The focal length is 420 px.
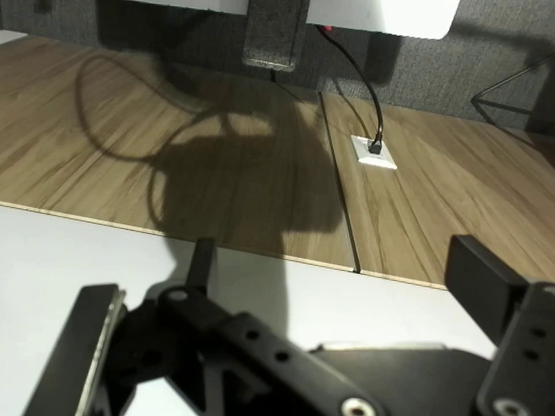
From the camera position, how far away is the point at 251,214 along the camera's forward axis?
66.5cm

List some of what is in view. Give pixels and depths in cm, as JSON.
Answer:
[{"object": "wood-grain panel", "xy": [421, 208], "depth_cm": 78.1}, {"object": "white socket", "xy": [384, 162], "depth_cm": 93.0}]

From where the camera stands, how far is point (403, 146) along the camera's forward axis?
1.037 metres

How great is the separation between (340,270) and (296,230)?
0.315 feet

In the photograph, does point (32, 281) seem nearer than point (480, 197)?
Yes

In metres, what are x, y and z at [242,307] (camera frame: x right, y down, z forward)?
(-0.042, 0.117, 0.499)

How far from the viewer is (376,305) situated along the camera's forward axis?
54.4 cm

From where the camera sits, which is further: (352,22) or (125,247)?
(125,247)

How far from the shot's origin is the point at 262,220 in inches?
25.77

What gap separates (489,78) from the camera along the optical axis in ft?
4.145

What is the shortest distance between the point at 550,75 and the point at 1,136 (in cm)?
138.7

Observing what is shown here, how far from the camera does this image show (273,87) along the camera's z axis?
127.2 cm

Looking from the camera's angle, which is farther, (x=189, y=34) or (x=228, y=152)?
(x=189, y=34)

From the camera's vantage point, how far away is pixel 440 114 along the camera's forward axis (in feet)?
4.353

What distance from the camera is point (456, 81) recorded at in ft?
4.179

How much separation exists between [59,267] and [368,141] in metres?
0.751

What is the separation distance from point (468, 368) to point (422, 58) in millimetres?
1298

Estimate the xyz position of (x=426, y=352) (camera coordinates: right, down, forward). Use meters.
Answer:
(0.034, 0.033, 0.097)
